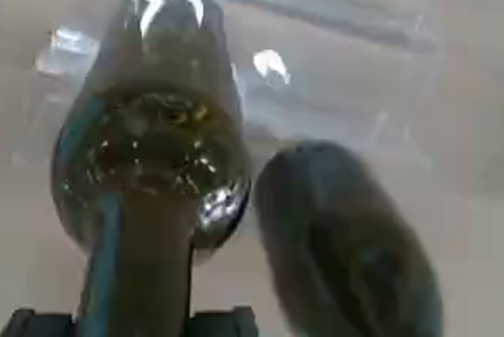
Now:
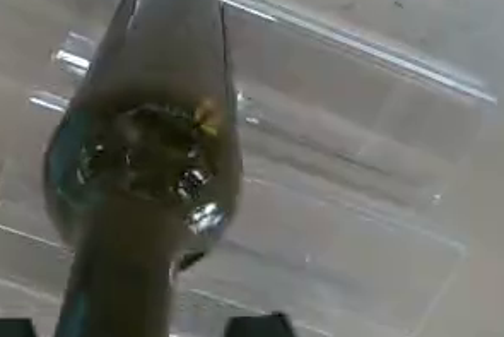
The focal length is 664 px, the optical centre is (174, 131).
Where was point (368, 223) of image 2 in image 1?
[363, 62]
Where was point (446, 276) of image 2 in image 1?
[436, 106]
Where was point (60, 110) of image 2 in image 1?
out of view
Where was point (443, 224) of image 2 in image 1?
[427, 58]
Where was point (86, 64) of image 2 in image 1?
out of view
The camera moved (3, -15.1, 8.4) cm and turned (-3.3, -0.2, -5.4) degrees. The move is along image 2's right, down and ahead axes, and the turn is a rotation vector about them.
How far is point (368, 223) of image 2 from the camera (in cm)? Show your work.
Same point in image 1: (363, 62)
Lens distortion: small
Corrected for the turn = (363, 62) rotated by (3.3, 0.2, 5.4) degrees = (374, 41)
Disparity in y = 41 − 223 = -182 px
Pixels from centre = 41 − 131 = -90 px
Depth = (focal length × move down − pixels from centre × move ahead) / disparity = (664 × (-15.1) − (-90) × 8.4) / (-182) = (-10026.4 − (-756)) / (-182) = -9270.4 / (-182) = 50.9 cm
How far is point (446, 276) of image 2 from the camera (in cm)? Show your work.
Same point in image 1: (436, 106)
Lens distortion: small
Corrected for the turn = (436, 106) rotated by (3.3, 0.2, 5.4) degrees = (442, 93)
Disparity in y = 93 − 276 = -183 px
Pixels from centre = 93 − 131 = -38 px
Depth = (focal length × move down − pixels from centre × move ahead) / disparity = (664 × (-15.1) − (-38) × 8.4) / (-183) = (-10026.4 − (-319.2)) / (-183) = -9707.2 / (-183) = 53.0 cm
